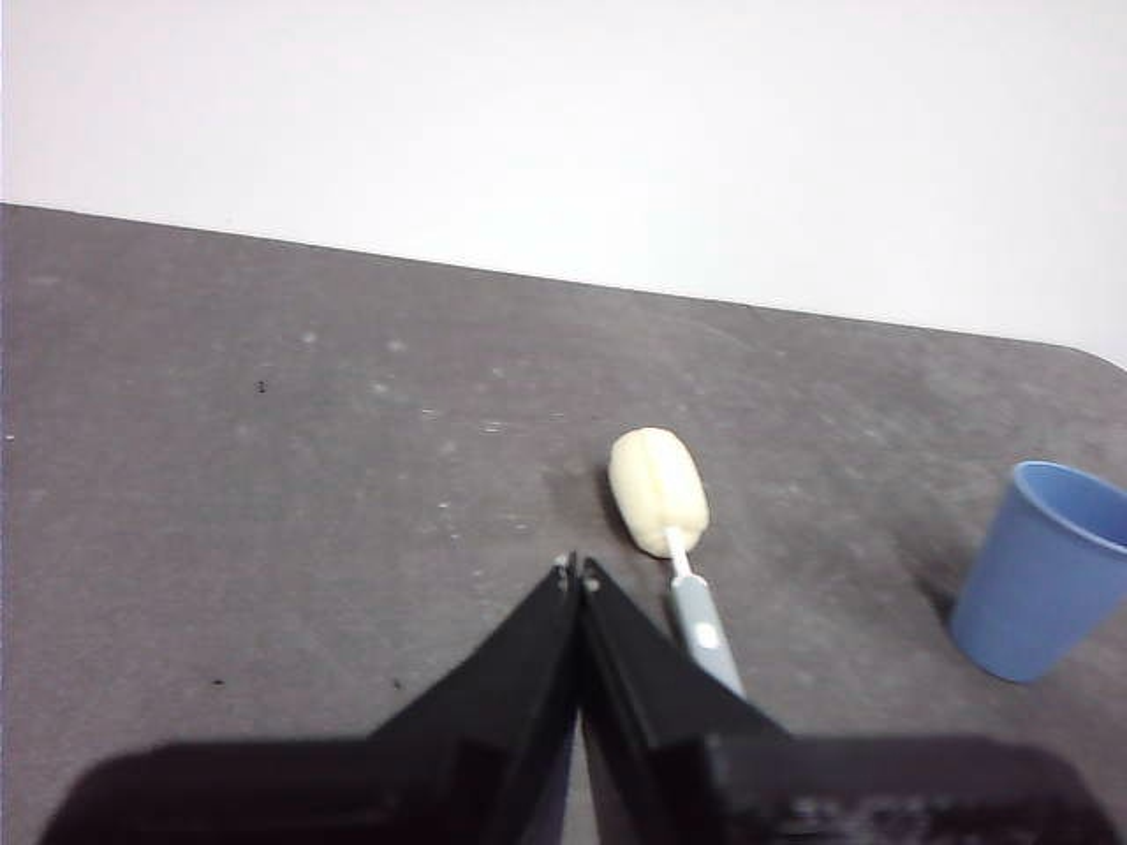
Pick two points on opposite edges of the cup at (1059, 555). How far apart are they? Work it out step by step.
True size ≈ 12.2 cm
Endpoints: (1006, 677), (1093, 477)
Size in the image = √((1093 − 1006)² + (677 − 477)²) = 218 px
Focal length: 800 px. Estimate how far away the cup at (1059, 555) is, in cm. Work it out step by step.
Distance from the camera = focal length × true size / size in the image = 800 × 12.2 / 218 = 44.8 cm
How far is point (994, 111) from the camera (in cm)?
85.2
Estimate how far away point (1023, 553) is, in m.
0.421
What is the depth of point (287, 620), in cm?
37.1
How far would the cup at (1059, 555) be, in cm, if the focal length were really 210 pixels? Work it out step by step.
Distance from the camera = focal length × true size / size in the image = 210 × 12.2 / 218 = 11.8 cm
